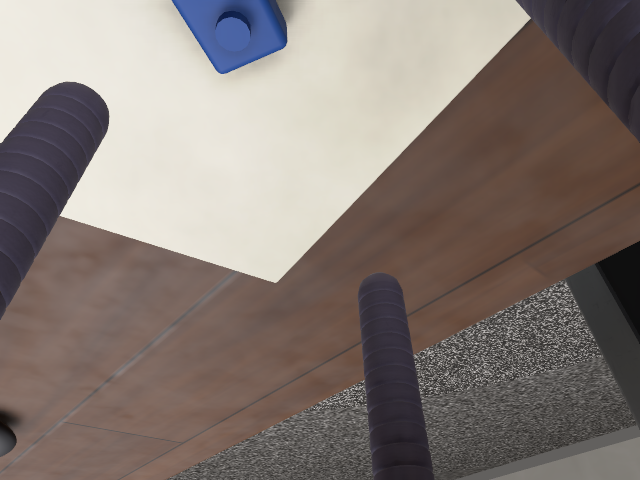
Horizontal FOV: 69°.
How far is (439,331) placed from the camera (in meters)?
0.391

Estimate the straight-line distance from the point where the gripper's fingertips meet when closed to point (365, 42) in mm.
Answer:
75

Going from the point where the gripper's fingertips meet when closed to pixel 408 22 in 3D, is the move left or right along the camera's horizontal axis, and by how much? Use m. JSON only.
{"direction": "right", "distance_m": 0.034}

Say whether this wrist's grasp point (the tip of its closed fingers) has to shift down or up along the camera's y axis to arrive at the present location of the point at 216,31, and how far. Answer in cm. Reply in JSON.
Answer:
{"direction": "up", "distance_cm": 4.1}

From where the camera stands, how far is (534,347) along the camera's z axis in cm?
209.9

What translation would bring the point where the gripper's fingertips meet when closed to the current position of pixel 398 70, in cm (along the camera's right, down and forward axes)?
(3.3, -4.3, 6.4)

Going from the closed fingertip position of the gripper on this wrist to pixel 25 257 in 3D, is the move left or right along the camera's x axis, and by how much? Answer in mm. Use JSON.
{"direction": "left", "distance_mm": 56}

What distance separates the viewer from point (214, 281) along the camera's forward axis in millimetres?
316

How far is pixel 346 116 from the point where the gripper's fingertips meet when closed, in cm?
8.5

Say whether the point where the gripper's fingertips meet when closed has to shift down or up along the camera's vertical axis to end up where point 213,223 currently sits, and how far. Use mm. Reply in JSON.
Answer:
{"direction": "down", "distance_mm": 20}

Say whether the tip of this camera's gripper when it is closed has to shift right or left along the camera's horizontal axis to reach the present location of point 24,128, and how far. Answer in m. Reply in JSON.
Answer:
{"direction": "left", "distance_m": 0.066}

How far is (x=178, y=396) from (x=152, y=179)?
0.941 ft

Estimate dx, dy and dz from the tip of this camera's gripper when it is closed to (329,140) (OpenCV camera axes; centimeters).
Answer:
(0.3, -1.8, 8.9)

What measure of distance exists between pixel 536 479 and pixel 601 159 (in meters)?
4.217

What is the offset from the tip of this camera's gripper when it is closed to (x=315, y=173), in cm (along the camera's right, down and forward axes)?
(-0.3, -0.5, 10.5)

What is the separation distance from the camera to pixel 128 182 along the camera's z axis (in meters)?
0.238

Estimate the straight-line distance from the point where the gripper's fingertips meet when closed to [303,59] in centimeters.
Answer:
7.3

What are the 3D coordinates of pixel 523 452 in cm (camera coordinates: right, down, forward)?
(146.9, 153.4, 338.7)

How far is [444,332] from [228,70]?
0.293 m

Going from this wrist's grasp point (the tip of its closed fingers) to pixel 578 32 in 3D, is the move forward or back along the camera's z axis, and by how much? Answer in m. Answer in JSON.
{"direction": "back", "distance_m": 0.071}
